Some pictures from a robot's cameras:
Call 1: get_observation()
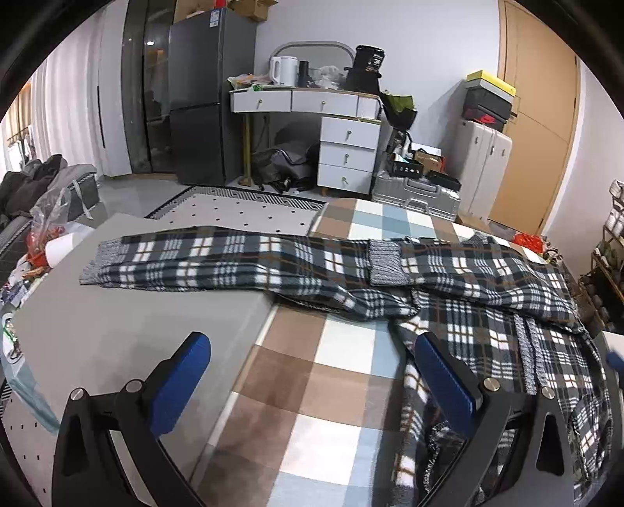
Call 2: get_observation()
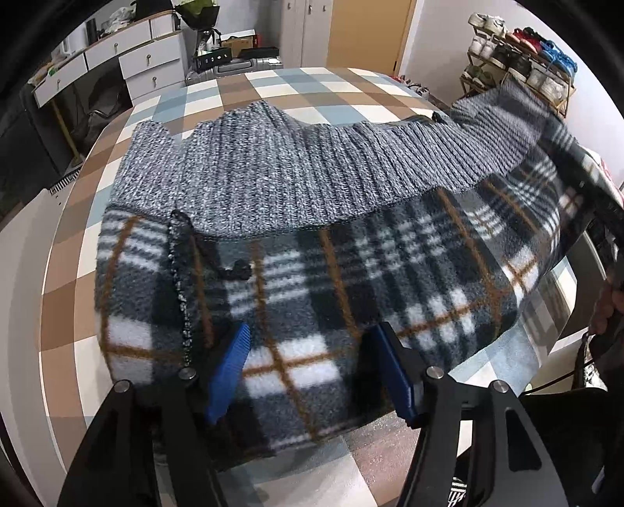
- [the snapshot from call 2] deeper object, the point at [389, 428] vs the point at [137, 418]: the point at [389, 428]
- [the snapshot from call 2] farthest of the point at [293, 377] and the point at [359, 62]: the point at [359, 62]
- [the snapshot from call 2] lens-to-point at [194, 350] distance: 105 mm
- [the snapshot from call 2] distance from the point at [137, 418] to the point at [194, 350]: 51 mm
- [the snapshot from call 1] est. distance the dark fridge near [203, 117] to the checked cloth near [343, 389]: 1792 mm
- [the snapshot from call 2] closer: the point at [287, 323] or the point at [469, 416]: the point at [469, 416]
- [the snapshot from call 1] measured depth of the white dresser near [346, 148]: 1284 mm
